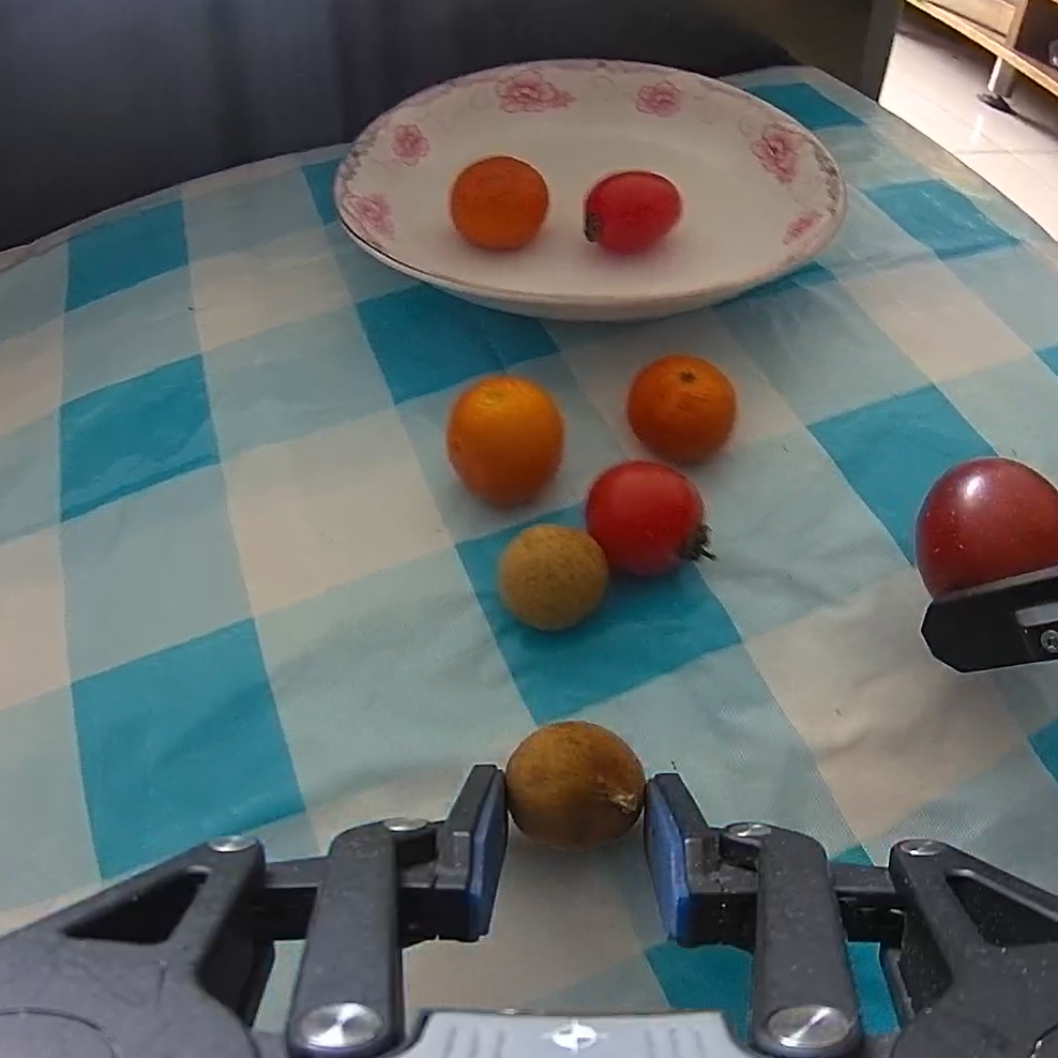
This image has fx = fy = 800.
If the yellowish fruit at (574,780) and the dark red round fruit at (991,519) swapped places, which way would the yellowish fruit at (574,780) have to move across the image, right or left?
right

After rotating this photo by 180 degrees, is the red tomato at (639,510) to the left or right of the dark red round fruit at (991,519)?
right

